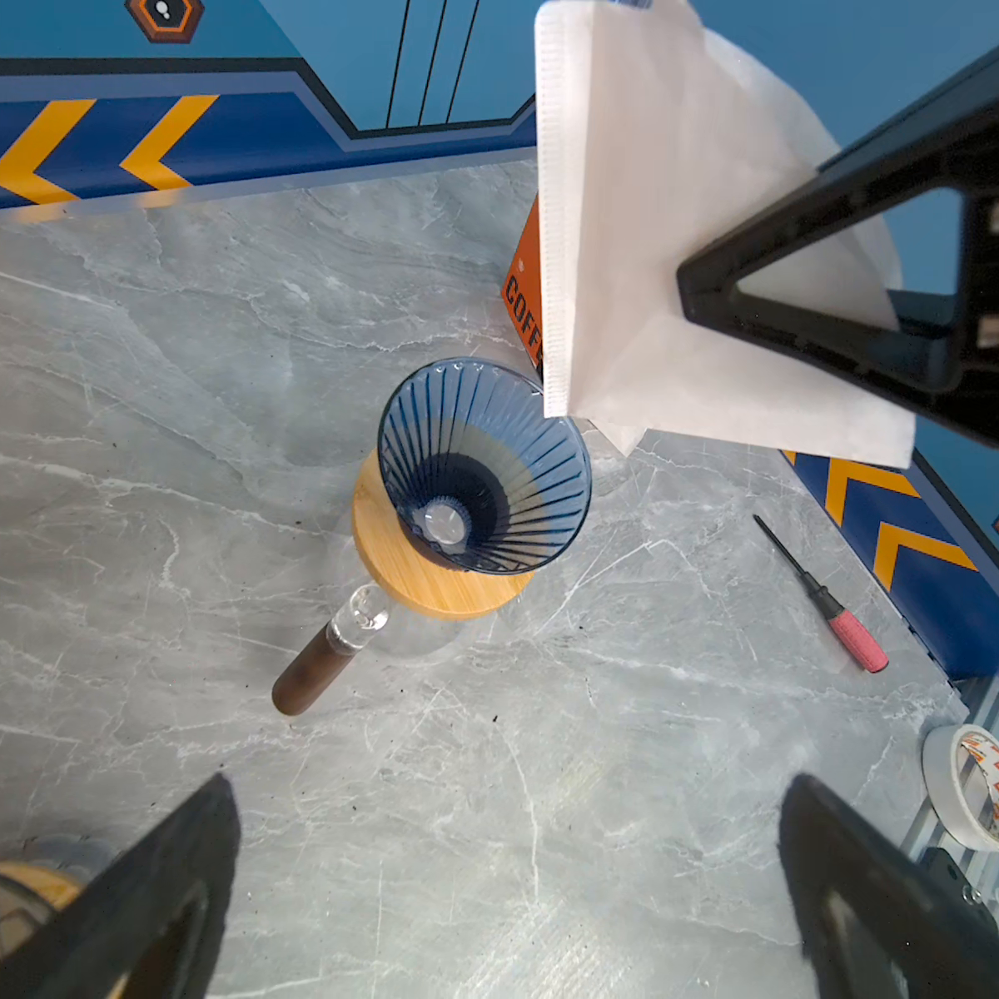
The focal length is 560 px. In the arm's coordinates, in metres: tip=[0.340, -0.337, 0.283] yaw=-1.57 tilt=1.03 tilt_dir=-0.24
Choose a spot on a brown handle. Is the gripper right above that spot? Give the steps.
Brown handle: at (309, 674)
Where the gripper would land: (327, 824)
Gap right in the picture: about -0.026 m
Gap up in the picture: about 0.060 m
Picture right, in the arm's axes = (cos(yaw), sin(yaw)) = (cos(-1.57), sin(-1.57)) = (0.001, -1.000)
Picture up, in the arm's axes = (-sin(yaw), cos(yaw)) = (1.000, 0.001)
Move = gap right * picture right + gap up * picture up = -0.026 * (0.001, -1.000) + 0.060 * (1.000, 0.001) = (0.060, 0.026) m
Target = tip + move = (0.340, -0.337) + (0.060, 0.026) = (0.400, -0.311) m
Distance to move = sqrt(0.060^2 + 0.026^2) = 0.065 m
Lined up (within 0.02 m)? 0.065 >= 0.02, so no
